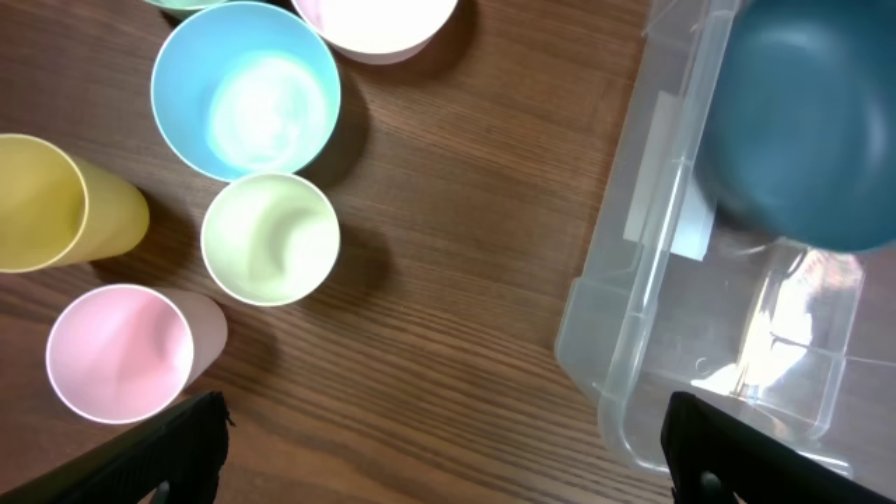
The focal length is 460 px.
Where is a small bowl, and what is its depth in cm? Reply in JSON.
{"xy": [247, 98], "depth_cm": 33.6}
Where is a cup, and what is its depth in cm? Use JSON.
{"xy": [73, 210], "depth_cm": 32.5}
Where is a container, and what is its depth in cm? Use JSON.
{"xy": [725, 314], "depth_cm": 36.7}
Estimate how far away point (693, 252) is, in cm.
36.5
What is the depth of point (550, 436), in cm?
35.4
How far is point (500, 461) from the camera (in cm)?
35.0
